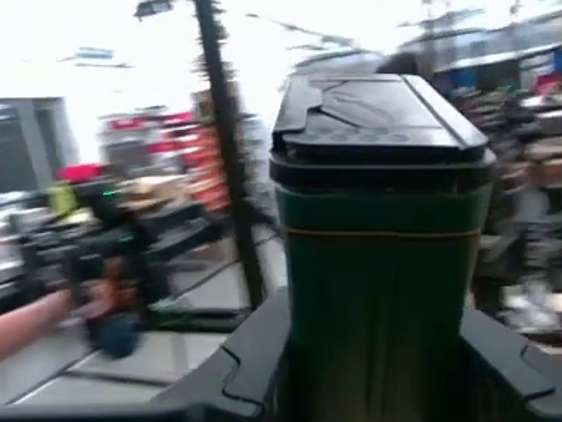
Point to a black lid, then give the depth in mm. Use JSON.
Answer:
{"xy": [381, 120], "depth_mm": 74}

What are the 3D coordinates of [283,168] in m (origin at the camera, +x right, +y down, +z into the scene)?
(0.001, -0.006, 0.066)

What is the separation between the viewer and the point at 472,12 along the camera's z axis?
11.400ft

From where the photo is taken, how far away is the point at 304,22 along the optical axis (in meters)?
3.879

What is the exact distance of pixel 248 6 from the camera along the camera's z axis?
3.941 metres

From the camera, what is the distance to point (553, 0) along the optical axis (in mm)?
3366

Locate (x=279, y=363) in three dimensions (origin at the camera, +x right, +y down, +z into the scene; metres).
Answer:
(0.000, 0.022, 0.070)

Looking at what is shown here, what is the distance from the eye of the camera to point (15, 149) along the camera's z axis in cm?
359.3

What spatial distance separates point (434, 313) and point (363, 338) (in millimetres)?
12

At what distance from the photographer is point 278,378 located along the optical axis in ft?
0.221

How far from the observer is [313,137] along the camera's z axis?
0.068m

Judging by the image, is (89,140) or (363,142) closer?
(363,142)

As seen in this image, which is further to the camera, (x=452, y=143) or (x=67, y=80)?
(x=67, y=80)

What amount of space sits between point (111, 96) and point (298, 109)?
424.2 cm

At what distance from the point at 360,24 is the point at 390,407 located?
4012 millimetres

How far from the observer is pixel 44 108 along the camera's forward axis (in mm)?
3733

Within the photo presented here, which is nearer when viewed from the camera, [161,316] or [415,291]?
[415,291]

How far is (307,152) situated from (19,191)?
156.52 inches
